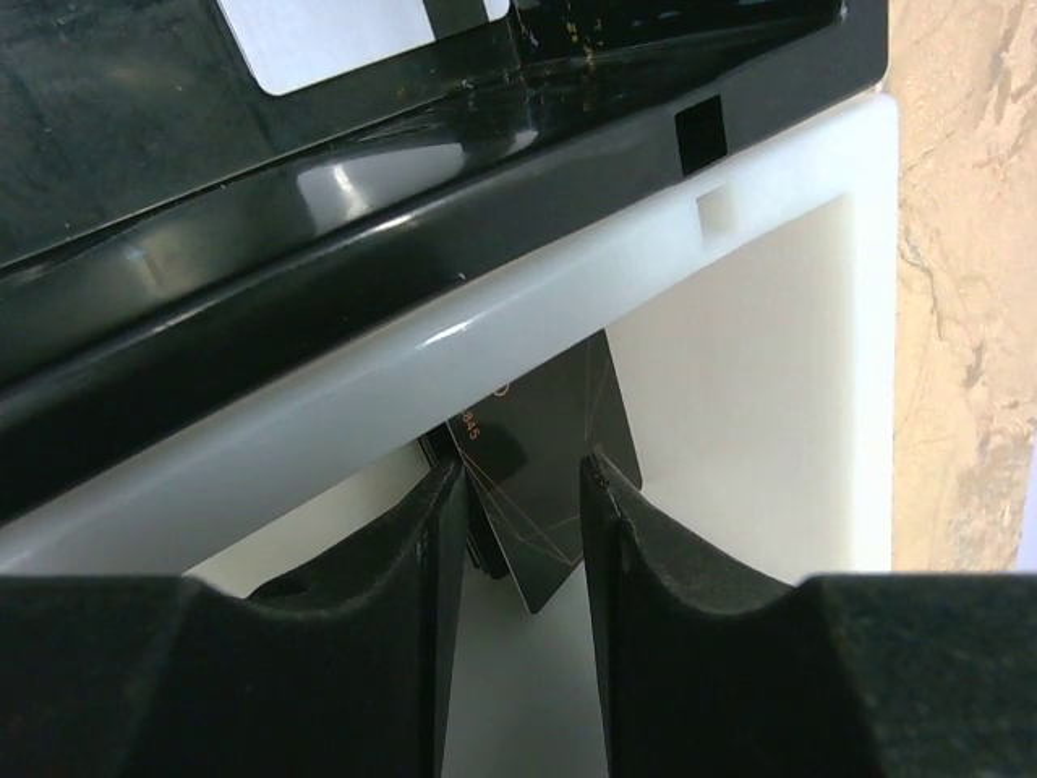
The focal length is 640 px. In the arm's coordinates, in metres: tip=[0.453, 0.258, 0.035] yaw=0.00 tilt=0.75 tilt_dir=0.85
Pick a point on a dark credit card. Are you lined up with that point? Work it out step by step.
Dark credit card: pixel (559, 462)
Where the gripper would land if lowered straight down: (503, 450)
Gap right in the picture ≈ 0.017 m
Gap up in the picture ≈ -0.008 m
Picture right, in the arm's axes = (cos(yaw), sin(yaw)) = (cos(0.00), sin(0.00)) = (1.000, 0.000)
Picture up, in the arm's axes = (-sin(yaw), cos(yaw)) = (0.000, 1.000)
Move = gap right × picture right + gap up × picture up = 0.017 × (1.000, 0.000) + (-0.008) × (0.000, 1.000) = (0.017, -0.008) m
New position = tip + move = (0.453, 0.258) + (0.017, -0.008) = (0.470, 0.250) m
Length of the move = √(0.017² + (-0.008)²) = 0.019 m
Lined up (within 0.02 m)? 0.019 < 0.02, so yes
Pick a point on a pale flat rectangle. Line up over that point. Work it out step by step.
Pale flat rectangle: pixel (349, 33)
Where the gripper would land if lowered straight down: (503, 450)
Gap right in the picture ≈ -0.029 m
Gap up in the picture ≈ 0.089 m
Picture right, in the arm's axes = (cos(yaw), sin(yaw)) = (cos(0.00), sin(0.00)) = (1.000, 0.000)
Picture up, in the arm's axes = (-sin(yaw), cos(yaw)) = (0.000, 1.000)
Move = gap right × picture right + gap up × picture up = -0.029 × (1.000, 0.000) + 0.089 × (0.000, 1.000) = (-0.029, 0.089) m
New position = tip + move = (0.453, 0.258) + (-0.029, 0.089) = (0.424, 0.347) m
Length of the move = √((-0.029)² + 0.089²) = 0.094 m
Already lined up (within 0.02 m)? 0.094 ≥ 0.02, so no
